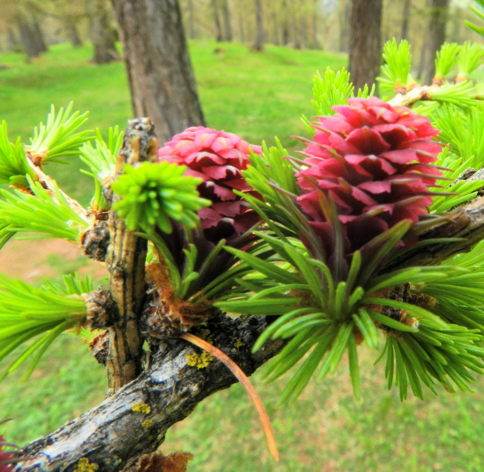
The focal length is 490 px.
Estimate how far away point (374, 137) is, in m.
0.06
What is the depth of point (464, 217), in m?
0.06
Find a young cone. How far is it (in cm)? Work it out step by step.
Position in the image: (369, 169)
Edges: (318, 234), (414, 112)
Size in the image = sqrt((414 - 318)^2 + (234 - 112)^2) = 155 px
True size: about 1.9 cm
Distance from the camera = focal length * true size / size in the image = 490 * 1.9 / 155 = 6.0 cm
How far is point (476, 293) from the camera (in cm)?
7.1
